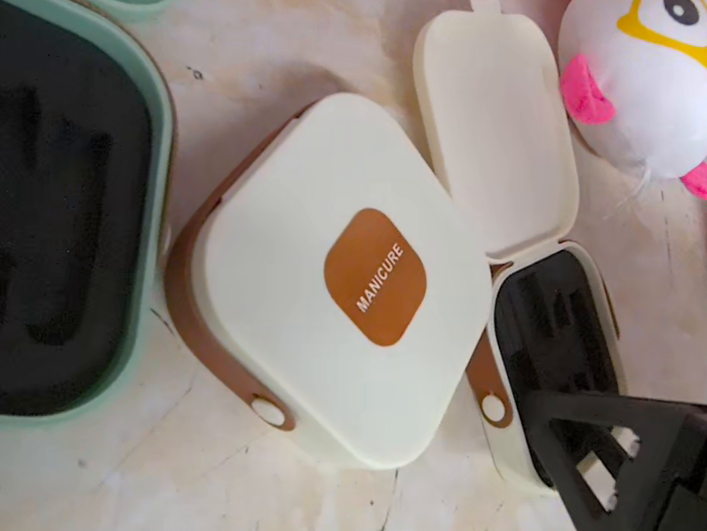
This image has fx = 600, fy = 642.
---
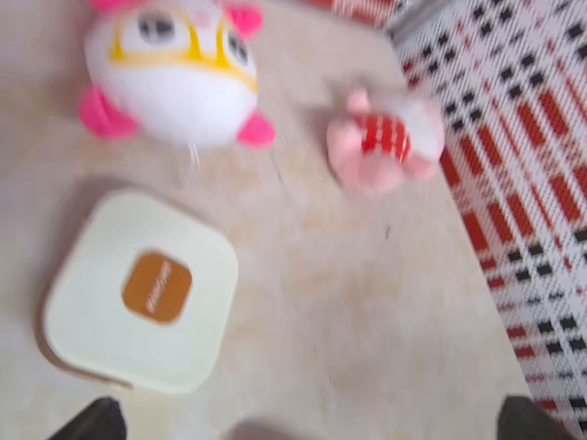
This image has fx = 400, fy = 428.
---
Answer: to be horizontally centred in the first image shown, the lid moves left.
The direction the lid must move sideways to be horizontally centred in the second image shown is right.
